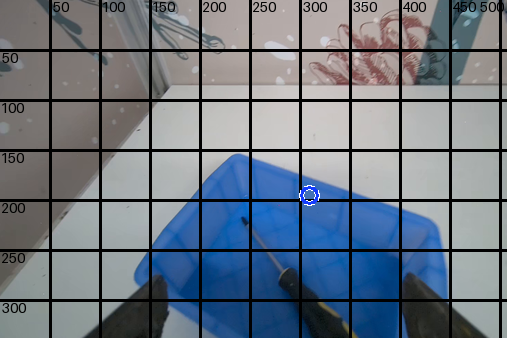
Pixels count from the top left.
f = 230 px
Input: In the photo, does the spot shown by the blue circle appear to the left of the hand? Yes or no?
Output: no
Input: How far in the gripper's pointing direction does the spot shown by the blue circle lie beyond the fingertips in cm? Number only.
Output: 12.1
